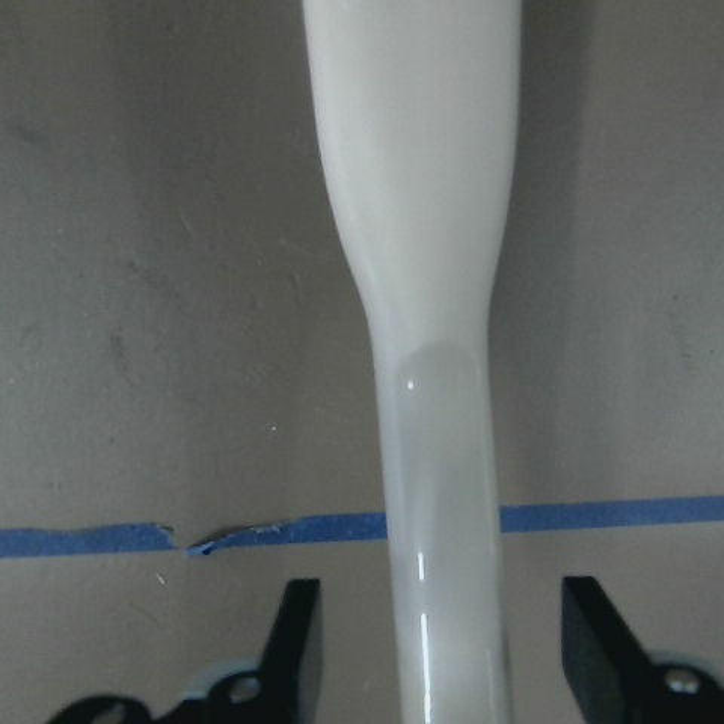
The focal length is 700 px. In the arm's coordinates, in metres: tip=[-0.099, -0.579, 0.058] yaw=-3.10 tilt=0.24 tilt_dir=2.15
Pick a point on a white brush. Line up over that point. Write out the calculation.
White brush: at (414, 76)
Where the gripper would land: (442, 619)
Offset right in the image ≈ -0.006 m
Offset up in the image ≈ 0.115 m
Image right, in the arm's axes = (cos(yaw), sin(yaw)) = (cos(-3.10), sin(-3.10)) = (-0.999, -0.042)
Image up, in the arm's axes = (-sin(yaw), cos(yaw)) = (0.042, -0.999)
Move = offset right * image right + offset up * image up = -0.006 * (-0.999, -0.042) + 0.115 * (0.042, -0.999) = (0.011, -0.115) m
Goal = tip + move = (-0.099, -0.579) + (0.011, -0.115) = (-0.088, -0.694) m
Distance to move = sqrt(0.011^2 + (-0.115)^2) = 0.116 m
Lined up before moving (within 0.02 m)? 0.116 >= 0.02, so no
